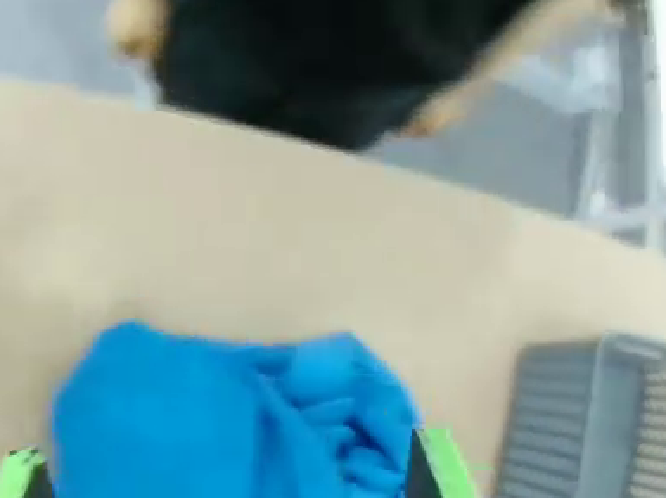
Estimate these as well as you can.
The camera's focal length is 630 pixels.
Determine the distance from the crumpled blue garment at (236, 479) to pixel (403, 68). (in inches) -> About 16.4 inches.
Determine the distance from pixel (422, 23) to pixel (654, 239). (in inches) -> About 69.9 inches.
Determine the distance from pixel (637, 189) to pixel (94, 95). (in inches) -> About 77.5 inches.
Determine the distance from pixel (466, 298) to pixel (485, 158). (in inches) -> About 48.2 inches.
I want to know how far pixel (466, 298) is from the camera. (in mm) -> 607 millimetres or so.
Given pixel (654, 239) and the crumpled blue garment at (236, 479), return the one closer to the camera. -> The crumpled blue garment at (236, 479) is closest.
